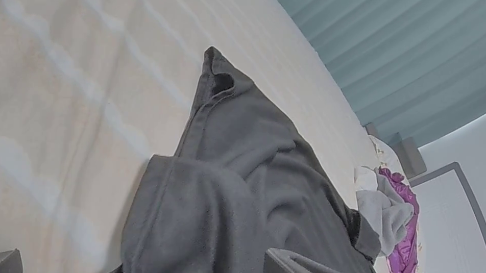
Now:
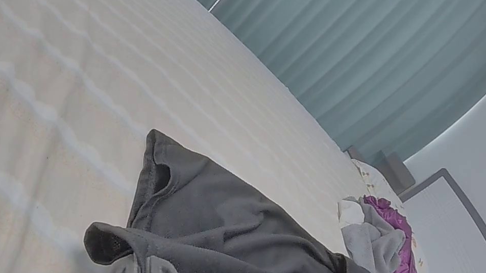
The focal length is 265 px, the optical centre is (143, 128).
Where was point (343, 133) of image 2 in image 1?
[365, 109]
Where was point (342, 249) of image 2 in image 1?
[356, 209]
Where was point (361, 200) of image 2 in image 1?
[376, 170]
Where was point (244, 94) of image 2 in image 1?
[279, 48]
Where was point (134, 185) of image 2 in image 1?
[191, 97]
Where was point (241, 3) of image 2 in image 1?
out of view
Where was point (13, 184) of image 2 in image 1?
[88, 80]
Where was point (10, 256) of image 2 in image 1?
[86, 143]
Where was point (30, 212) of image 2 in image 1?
[103, 107]
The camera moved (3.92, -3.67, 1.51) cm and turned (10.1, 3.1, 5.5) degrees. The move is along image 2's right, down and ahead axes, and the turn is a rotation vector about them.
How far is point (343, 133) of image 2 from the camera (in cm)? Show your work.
Same point in image 1: (365, 109)
Lens distortion: too large to triangulate
Depth by eye ≈ 151.5 cm
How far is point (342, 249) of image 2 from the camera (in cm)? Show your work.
Same point in image 1: (356, 209)
Lens distortion: too large to triangulate
Depth by eye ≈ 44.4 cm
